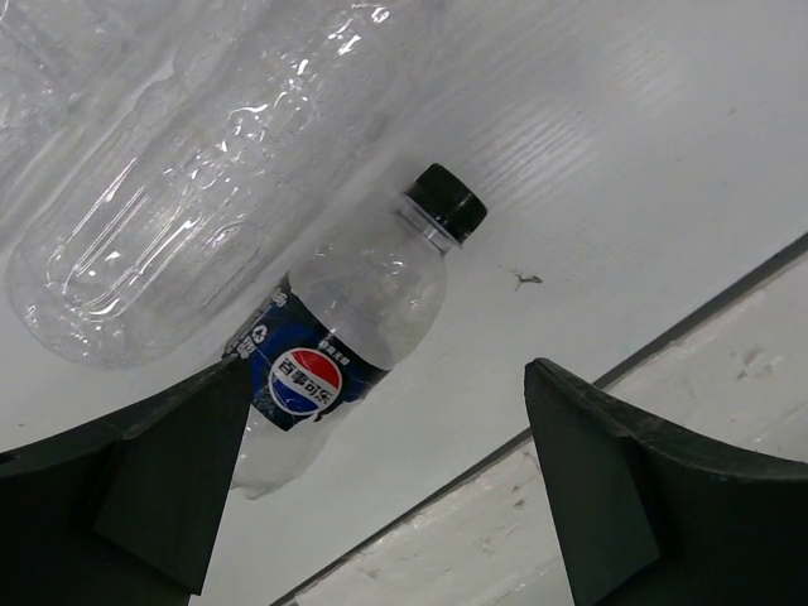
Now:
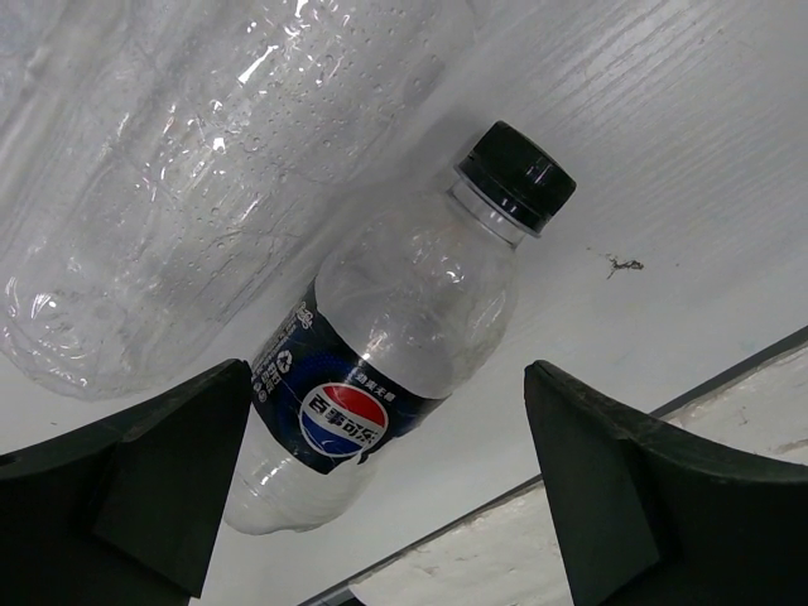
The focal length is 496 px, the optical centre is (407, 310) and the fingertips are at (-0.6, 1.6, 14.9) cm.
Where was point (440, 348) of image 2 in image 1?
[387, 322]
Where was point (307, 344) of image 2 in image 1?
[280, 318]
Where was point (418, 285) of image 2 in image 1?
[372, 272]
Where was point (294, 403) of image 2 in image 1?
[266, 366]
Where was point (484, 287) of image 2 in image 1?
[421, 278]
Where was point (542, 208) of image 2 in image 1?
[464, 226]
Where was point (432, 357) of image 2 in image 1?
[380, 330]
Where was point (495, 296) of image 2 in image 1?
[429, 286]
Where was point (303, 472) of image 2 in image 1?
[267, 429]
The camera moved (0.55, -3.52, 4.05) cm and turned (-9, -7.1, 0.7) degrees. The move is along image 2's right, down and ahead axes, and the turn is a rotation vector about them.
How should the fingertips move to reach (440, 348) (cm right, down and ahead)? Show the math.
Same point in image 1: (387, 322)
Lens distortion: small
With the camera's turn undone = (387, 322) rotated by (9, 7.1, -0.7) degrees = (448, 243)
Shift in y = 243 − 348 = -105 px
Pixels from centre = 243 − 310 = -67 px
Depth = (focal length × move down − pixels from centre × move ahead) / shift = (496 × (-3.52) − (-67) × 4.05) / (-105) = (-1745.92 − (-271.35)) / (-105) = -1474.57 / (-105) = 14.0 cm
Right of the camera = (x − centre x) × depth / focal length = (440 − 407) × 14.0 / 496 = 0.9 cm
Down from the camera = (y − centre y) × depth / focal length = (348 − 310) × 14.0 / 496 = 1.1 cm
Offset = (right, down, depth) − fingertips = (0.9, 1.1, 14.0) − (-0.6, 1.6, 14.9) = (1.5, -0.5, -0.9) cm
Would closing now pinch that exact spot? yes
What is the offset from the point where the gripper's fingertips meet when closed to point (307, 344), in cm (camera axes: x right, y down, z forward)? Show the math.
Same point in image 1: (280, 318)
Lens distortion: small
With the camera's turn undone = (280, 318) rotated by (9, 7.1, -0.7) degrees = (343, 241)
Shift in y = 241 − 344 = -103 px
Pixels from centre = 241 − 310 = -69 px
Depth = (focal length × move down − pixels from centre × move ahead) / shift = (496 × (-3.52) − (-69) × 4.05) / (-103) = (-1745.92 − (-279.45)) / (-103) = -1466.47 / (-103) = 14.2 cm
Right of the camera = (x − centre x) × depth / focal length = (307 − 407) × 14.2 / 496 = -2.9 cm
Down from the camera = (y − centre y) × depth / focal length = (344 − 310) × 14.2 / 496 = 1.0 cm
Offset = (right, down, depth) − fingertips = (-2.9, 1.0, 14.2) − (-0.6, 1.6, 14.9) = (-2.3, -0.6, -0.7) cm
Would closing now pinch that exact spot? maybe
